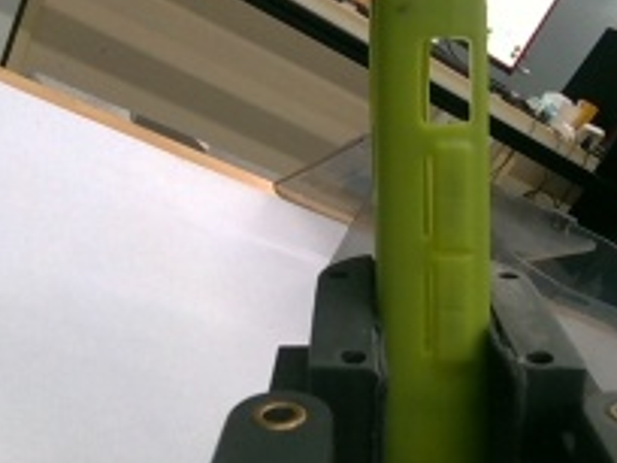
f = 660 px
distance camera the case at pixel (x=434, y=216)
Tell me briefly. 3.5 in from the camera.
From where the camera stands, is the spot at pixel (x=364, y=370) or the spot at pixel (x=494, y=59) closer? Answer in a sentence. That would be the spot at pixel (x=364, y=370).
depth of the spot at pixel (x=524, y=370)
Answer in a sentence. I'd say 3.0 in.
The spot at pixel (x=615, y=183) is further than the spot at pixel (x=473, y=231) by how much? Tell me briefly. Approximately 55.5 in.
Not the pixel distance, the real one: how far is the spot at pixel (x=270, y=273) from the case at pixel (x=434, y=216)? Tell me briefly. Looks like 12.0 in.
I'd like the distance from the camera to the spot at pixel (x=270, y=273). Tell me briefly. About 15.3 in.
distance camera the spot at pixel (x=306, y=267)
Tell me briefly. Close to 16.7 in.
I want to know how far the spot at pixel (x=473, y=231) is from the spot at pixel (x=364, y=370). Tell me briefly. Approximately 1.0 in.
